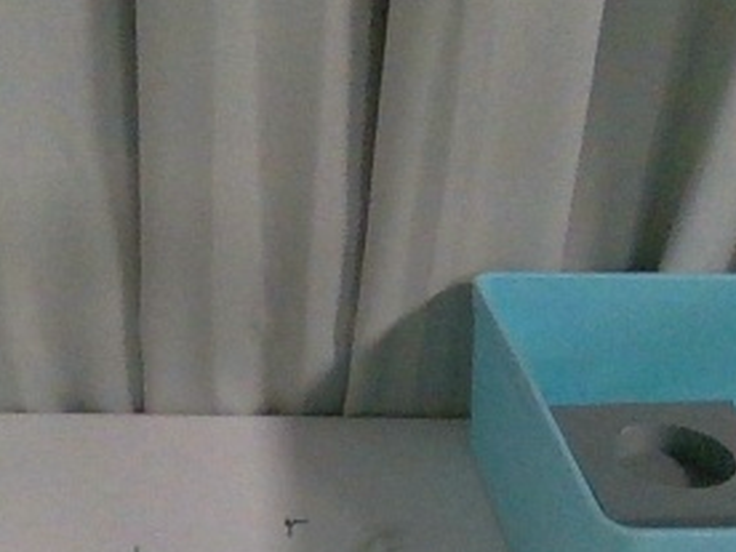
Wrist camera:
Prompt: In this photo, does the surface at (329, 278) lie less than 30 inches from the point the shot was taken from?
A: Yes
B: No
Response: A

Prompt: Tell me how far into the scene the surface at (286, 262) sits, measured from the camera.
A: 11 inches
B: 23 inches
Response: B

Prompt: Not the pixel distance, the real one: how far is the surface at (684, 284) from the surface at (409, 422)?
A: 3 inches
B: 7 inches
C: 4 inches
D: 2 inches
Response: B

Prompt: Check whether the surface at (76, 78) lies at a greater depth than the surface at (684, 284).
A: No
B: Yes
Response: A

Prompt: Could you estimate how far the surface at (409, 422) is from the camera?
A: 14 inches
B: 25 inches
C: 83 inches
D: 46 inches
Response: B

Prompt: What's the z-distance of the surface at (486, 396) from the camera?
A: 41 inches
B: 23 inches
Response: B

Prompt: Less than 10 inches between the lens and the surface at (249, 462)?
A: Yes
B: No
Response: B

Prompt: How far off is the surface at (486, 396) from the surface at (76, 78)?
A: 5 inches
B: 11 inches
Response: B

